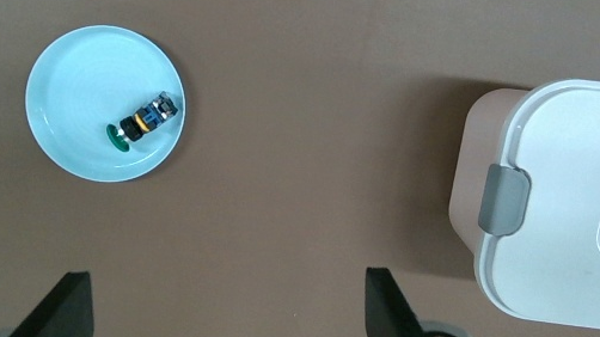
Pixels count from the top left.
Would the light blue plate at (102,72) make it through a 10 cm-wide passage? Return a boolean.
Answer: false
